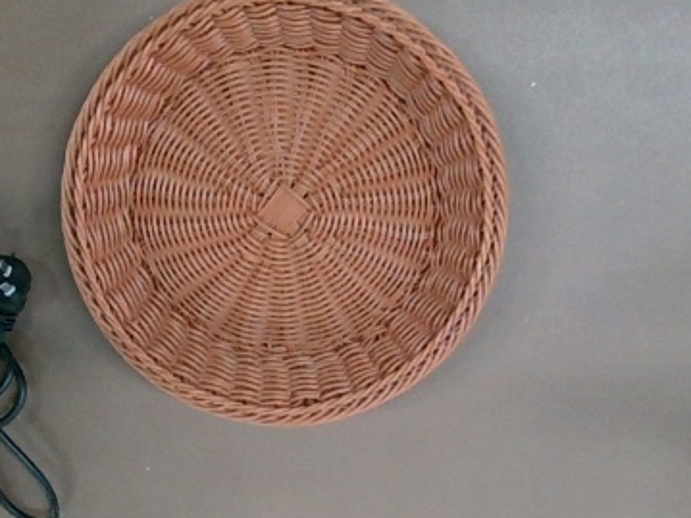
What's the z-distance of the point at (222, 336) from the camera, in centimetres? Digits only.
54.6
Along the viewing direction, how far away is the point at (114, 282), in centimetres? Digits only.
51.0
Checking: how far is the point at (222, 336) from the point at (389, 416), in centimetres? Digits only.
14.7
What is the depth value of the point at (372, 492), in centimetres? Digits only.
59.6
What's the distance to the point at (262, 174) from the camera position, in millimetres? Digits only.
523
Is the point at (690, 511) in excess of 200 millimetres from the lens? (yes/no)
Yes
